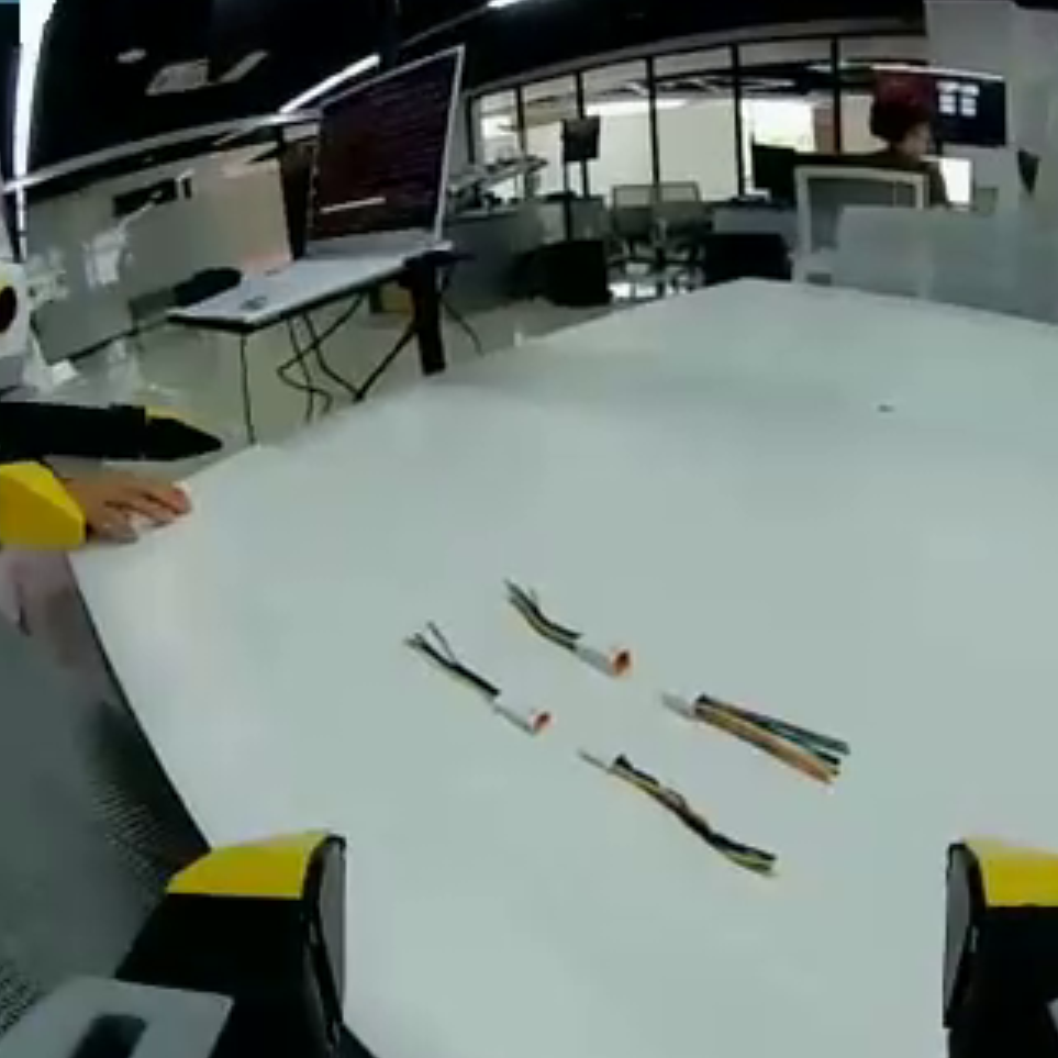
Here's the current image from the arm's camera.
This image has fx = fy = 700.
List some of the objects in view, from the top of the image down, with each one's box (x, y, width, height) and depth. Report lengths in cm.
- black computer monitor: [307, 49, 154, 195]; 74.7 cm
- black computer monitor: [929, 69, 80, 79]; 252.4 cm
- black computer monitor: [560, 115, 43, 50]; 417.5 cm
- gray mesh chair: [606, 185, 50, 79]; 488.2 cm
- white chair: [817, 204, 119, 96]; 114.5 cm
- short multicolored wire bundle: [662, 695, 188, 89]; 26.4 cm

